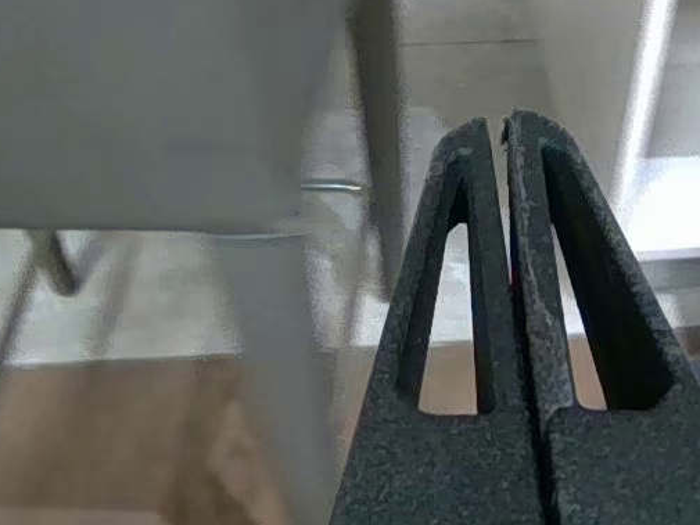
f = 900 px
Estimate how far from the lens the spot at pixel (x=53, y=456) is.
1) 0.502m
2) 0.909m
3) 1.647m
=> 2) 0.909m
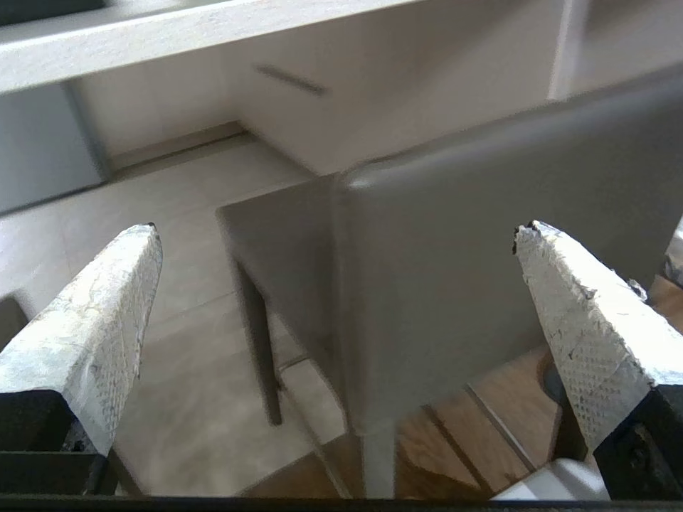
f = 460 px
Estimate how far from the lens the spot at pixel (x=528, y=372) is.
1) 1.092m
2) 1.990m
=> 1) 1.092m
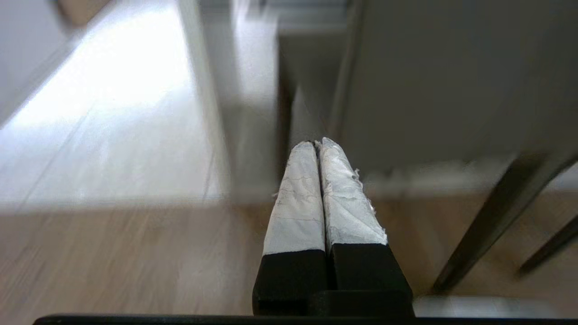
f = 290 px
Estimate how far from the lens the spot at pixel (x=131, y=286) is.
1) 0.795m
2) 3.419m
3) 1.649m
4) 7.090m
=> 1) 0.795m
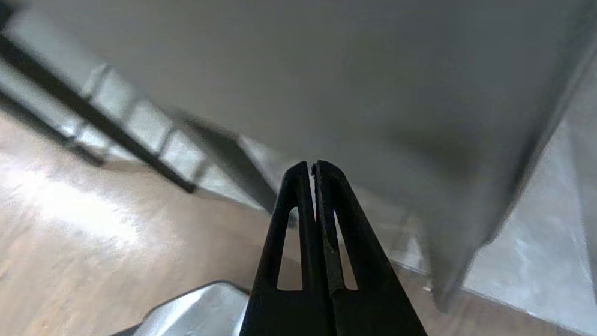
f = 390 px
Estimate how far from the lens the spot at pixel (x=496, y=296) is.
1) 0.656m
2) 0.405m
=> 1) 0.656m
